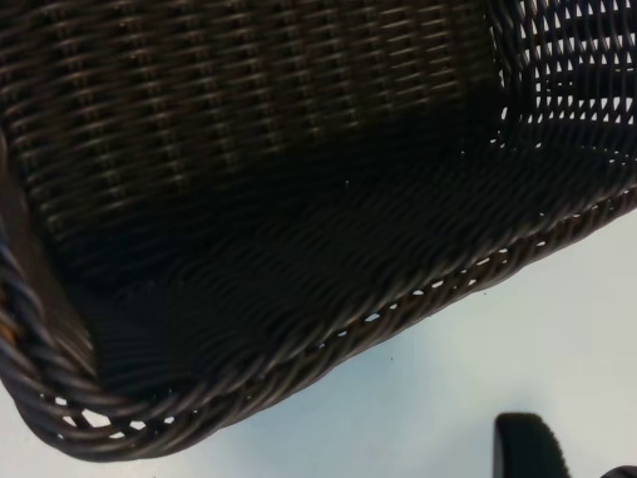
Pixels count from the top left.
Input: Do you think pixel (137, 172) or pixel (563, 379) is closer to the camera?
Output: pixel (137, 172)
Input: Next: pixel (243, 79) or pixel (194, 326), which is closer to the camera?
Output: pixel (194, 326)
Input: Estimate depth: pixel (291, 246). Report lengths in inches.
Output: 8.0 inches
